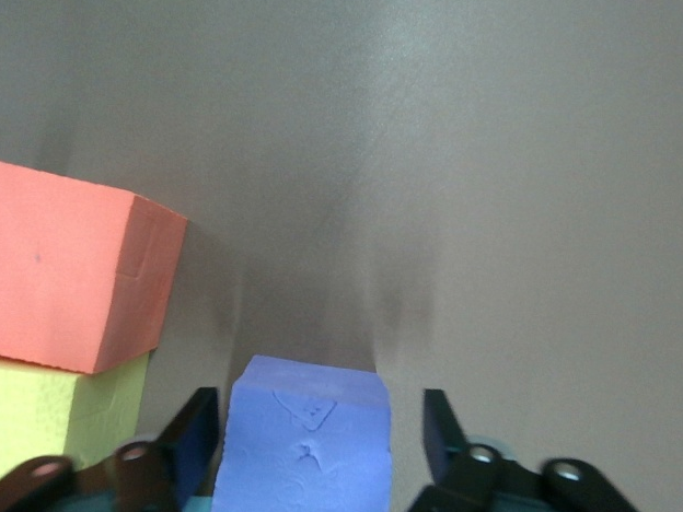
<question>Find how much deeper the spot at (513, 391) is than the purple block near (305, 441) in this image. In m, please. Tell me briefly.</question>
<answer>The spot at (513, 391) is farther by 0.064 m.</answer>
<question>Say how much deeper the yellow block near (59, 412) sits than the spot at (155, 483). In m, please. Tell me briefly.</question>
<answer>The gap is 0.043 m.</answer>
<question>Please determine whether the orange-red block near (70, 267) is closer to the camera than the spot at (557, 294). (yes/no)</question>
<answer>Yes.</answer>
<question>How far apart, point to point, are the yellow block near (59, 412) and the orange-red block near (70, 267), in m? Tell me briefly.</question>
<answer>I get 0.046 m.</answer>
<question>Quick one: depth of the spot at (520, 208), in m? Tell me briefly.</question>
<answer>Approximately 0.213 m.</answer>
